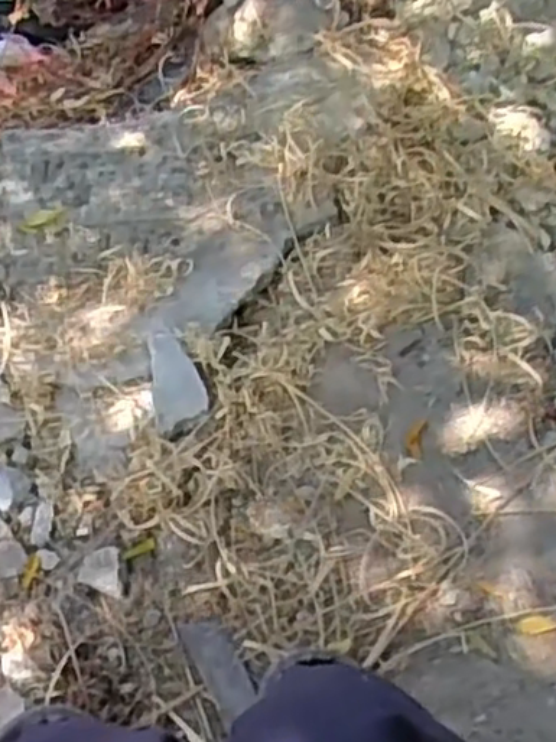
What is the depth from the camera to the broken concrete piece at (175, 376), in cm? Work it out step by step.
Opposite edges: (165, 331), (184, 426)
Actual span across the line of sight ~ 11.9 cm
Apparent span = sqrt((184 - 165)**2 + (426 - 331)**2) = 97 px
Focal length ~ 920 px
Depth = focal length * actual span / apparent span = 920 * 11.9 / 97 = 112.9 cm
